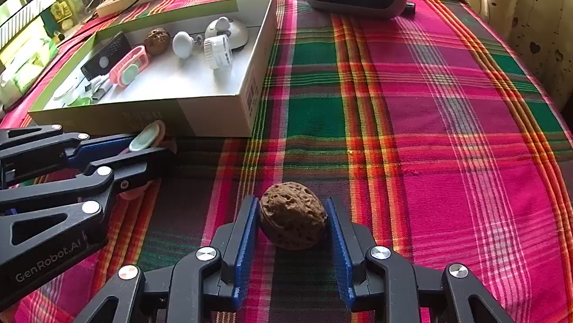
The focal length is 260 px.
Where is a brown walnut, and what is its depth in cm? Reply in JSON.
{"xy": [292, 214], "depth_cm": 10.0}
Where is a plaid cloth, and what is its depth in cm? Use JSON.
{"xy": [441, 128], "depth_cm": 15.1}
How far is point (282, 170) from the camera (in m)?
0.144
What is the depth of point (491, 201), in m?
0.115
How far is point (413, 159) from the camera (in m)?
0.139
